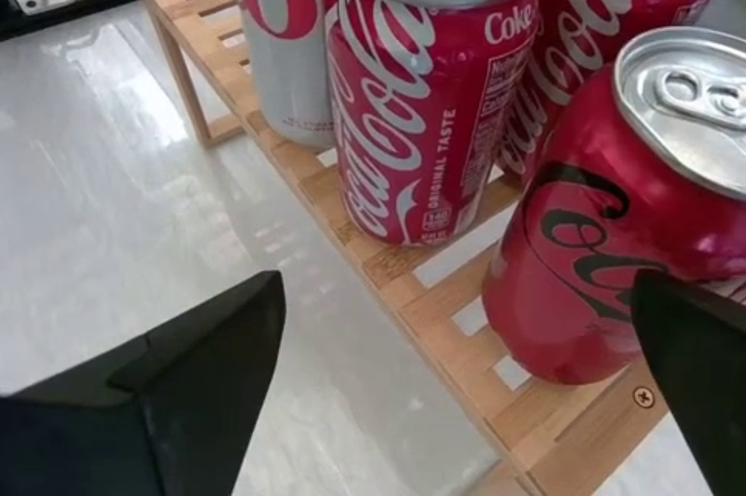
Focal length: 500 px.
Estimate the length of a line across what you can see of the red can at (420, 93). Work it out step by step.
Physical span ≈ 5.8 cm
Edges: (332, 93), (514, 93)
Span in the image = 514 − 332 = 182 px
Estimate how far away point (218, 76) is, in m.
0.278
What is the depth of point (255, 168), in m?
0.457
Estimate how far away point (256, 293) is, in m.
0.092
